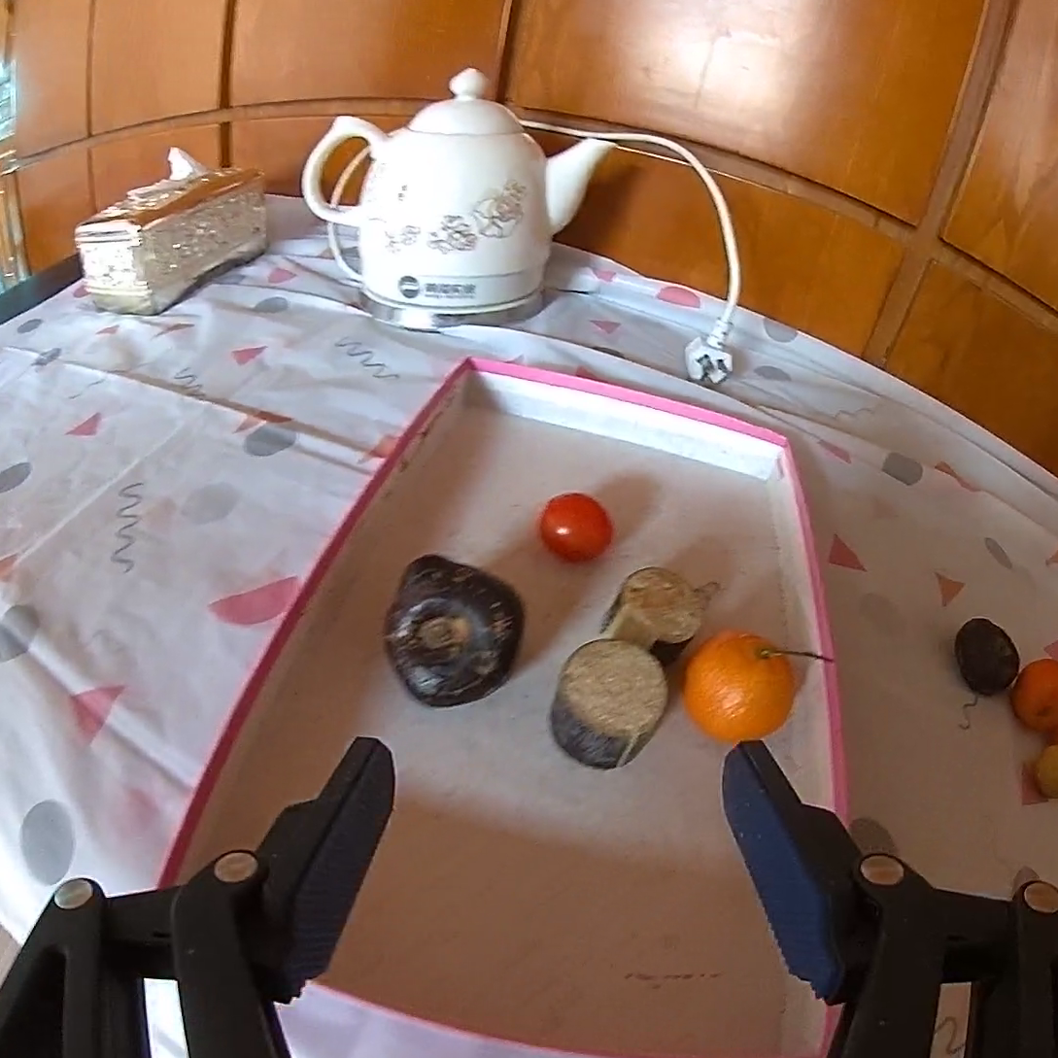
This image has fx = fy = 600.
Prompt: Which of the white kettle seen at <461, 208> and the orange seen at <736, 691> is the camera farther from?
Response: The white kettle is the more distant one.

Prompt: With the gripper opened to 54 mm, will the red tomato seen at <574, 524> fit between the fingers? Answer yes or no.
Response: yes

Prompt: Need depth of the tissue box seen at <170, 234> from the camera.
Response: I'd estimate 363 mm.

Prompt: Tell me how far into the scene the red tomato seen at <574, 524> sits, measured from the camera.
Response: Maybe 240 mm.

